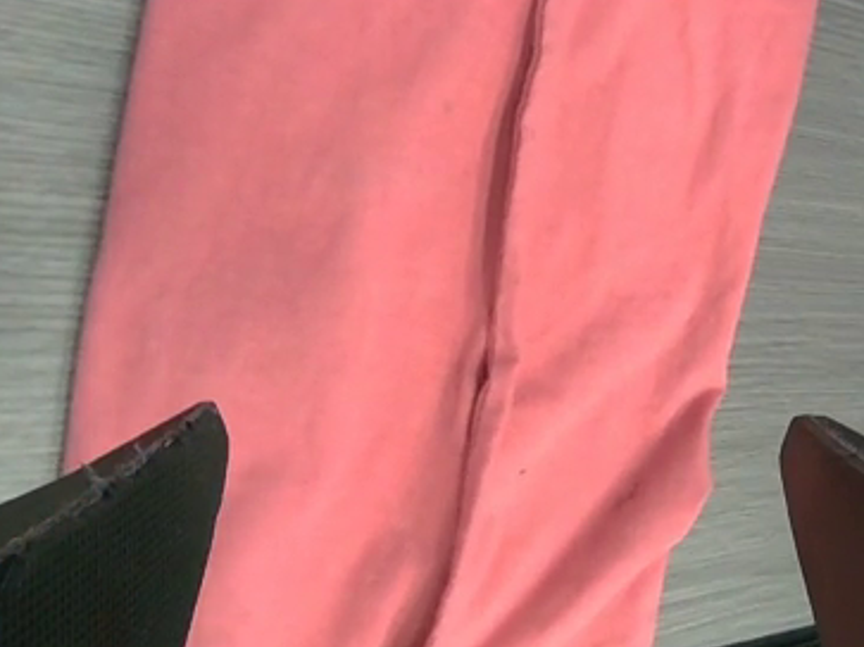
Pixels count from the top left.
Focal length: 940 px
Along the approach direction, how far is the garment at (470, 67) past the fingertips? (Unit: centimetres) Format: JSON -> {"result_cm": 16.6}
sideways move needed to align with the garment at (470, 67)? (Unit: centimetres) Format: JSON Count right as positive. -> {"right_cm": -1.5}
